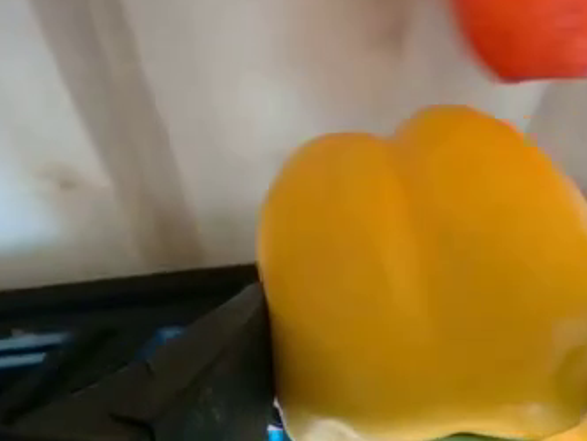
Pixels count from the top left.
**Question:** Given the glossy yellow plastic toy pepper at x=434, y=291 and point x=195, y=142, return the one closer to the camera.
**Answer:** It's the glossy yellow plastic toy pepper at x=434, y=291.

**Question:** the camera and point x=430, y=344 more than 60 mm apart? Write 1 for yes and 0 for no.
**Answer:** 1

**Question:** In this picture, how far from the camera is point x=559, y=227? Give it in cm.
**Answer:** I'd say 8.4 cm.

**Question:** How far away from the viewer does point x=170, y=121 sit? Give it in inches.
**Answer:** Somewhere near 6.4 in.

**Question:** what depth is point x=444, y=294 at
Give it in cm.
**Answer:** About 8.3 cm from the camera.

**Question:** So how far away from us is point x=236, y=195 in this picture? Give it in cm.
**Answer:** Maybe 19.0 cm.

